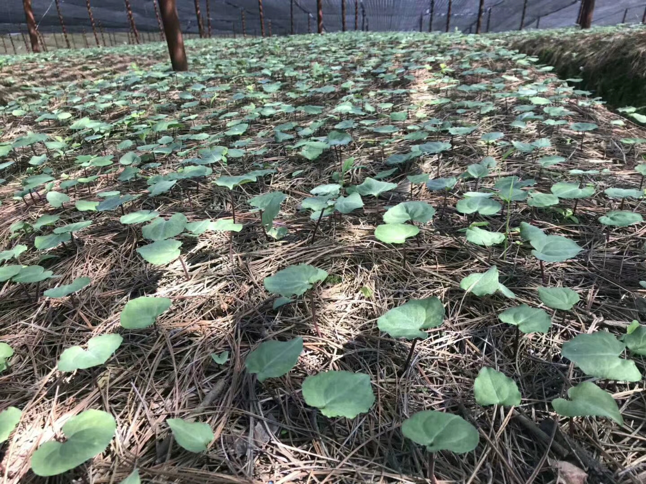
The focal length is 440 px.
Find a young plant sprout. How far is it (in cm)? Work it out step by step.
Location: (76, 443)
Edges: (33, 472), (113, 417)
Size in pixels = sqrt((113 - 33)**2 + (472 - 417)**2) = 97 px
Real size ~ 6.0 cm
Depth = focal length * real size / size in pixels = 440 * 6.0 / 97 = 27.2 cm
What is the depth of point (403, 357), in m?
0.352
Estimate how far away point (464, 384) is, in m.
0.328
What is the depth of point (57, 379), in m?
0.350
